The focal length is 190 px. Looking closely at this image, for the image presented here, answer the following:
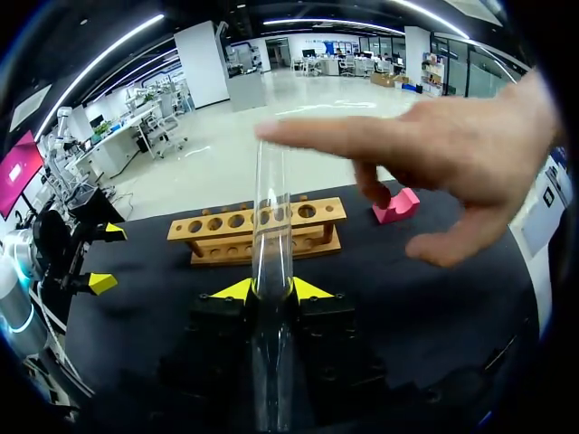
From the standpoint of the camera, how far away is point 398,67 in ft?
12.346

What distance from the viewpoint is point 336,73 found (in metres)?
4.767

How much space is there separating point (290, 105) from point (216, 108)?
185.3cm

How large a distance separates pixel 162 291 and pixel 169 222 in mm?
161

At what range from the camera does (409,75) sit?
142.16 inches

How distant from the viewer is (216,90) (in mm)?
3863

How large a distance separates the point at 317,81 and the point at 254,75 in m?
2.387

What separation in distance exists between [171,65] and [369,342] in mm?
6422

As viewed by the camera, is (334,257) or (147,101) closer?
(334,257)

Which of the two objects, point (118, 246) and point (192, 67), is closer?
point (118, 246)

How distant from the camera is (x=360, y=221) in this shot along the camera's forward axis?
1.016ft

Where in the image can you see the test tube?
[271, 207]

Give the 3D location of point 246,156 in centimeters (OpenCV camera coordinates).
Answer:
(-35.2, -60.3, 206.8)

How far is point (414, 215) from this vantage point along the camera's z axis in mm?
298

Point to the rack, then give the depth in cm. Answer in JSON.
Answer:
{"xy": [237, 231], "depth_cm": 22.5}

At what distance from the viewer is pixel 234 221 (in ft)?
0.802

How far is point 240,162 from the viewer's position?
2006mm

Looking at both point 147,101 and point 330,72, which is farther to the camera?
point 330,72

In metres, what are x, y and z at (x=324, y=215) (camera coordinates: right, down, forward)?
(0.055, 0.006, 0.223)
